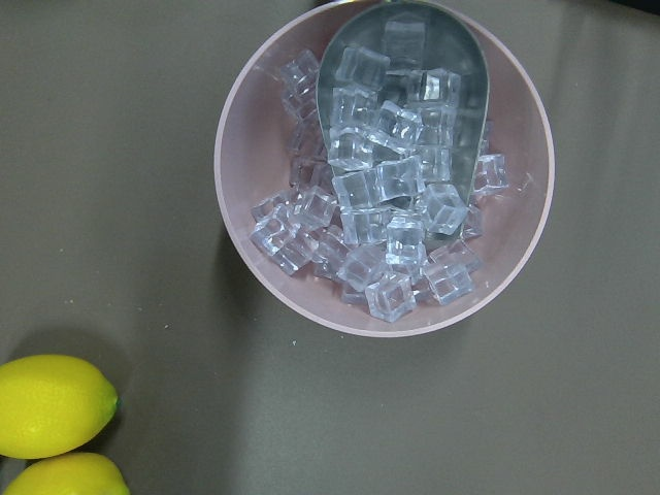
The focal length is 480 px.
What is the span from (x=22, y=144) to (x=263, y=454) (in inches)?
11.82

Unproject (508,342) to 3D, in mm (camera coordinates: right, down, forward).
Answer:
(142, 78, 382)

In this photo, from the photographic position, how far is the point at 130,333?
0.36 m

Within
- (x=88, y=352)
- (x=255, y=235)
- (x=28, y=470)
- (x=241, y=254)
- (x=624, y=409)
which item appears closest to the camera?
(x=241, y=254)

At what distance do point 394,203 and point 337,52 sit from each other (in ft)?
0.31

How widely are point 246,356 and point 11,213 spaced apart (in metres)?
0.21

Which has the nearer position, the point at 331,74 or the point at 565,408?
the point at 331,74

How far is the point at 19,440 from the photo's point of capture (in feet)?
0.99

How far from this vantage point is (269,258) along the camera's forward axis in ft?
1.00

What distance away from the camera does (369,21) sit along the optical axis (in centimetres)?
27.5

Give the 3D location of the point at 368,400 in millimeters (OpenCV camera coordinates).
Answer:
(29, 122, 375)

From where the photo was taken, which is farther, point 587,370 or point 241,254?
point 587,370

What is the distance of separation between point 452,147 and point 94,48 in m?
0.28

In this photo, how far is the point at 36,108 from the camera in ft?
1.19

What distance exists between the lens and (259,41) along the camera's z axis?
0.37m

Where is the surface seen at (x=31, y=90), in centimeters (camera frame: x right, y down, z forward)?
(-22.8, -11.9, 36.2)

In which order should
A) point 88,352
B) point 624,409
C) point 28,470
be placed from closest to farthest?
point 28,470 < point 88,352 < point 624,409

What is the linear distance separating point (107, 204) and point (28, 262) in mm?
74

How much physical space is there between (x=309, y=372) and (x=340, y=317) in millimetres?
94

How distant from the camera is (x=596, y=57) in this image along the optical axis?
1.269ft

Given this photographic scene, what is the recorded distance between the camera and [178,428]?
1.202ft

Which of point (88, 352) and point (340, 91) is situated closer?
point (340, 91)

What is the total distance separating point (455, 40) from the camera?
27.5 centimetres
